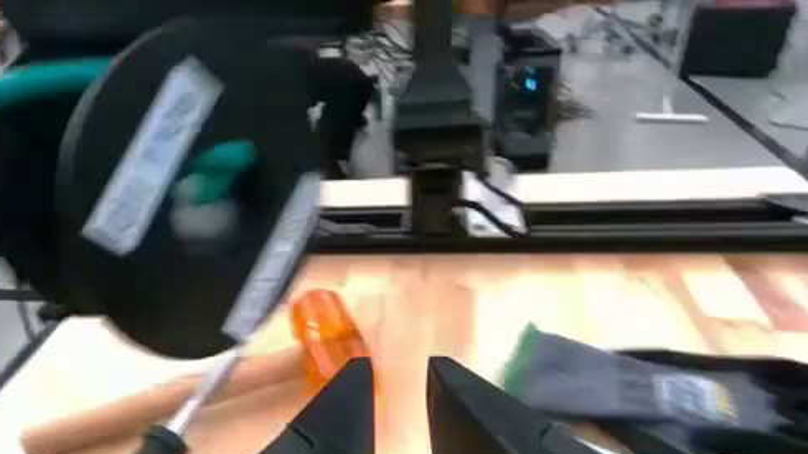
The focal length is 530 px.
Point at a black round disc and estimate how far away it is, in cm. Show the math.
Location: (160, 278)
Endpoints: (110, 318), (248, 33)
Apparent size = √((248 - 110)² + (318 - 33)²) = 317 px
Actual size ≈ 6.0 cm
Distance = focal length × actual size / apparent size = 530 × 6.0 / 317 = 10.0 cm
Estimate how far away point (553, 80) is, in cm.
243.3
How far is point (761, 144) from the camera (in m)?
2.517
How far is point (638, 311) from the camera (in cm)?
45.0
